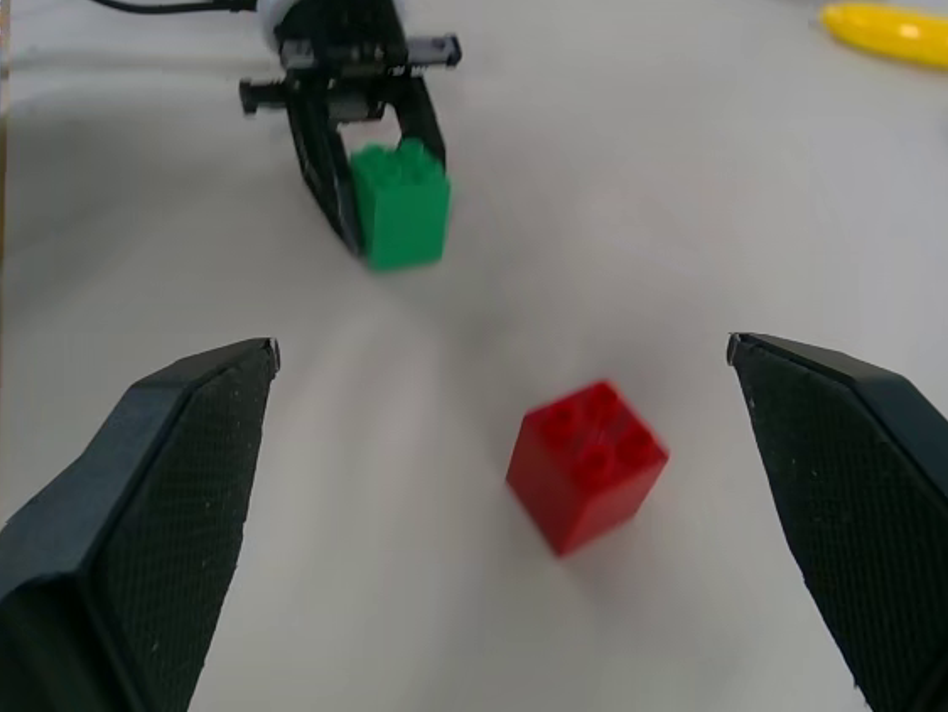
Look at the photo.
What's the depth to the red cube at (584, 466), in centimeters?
18.0 centimeters.
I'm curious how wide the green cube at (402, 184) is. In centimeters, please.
3.5 centimeters.
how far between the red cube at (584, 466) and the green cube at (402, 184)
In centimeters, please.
12.7 centimeters.
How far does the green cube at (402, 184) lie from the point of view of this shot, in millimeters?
251 millimeters.
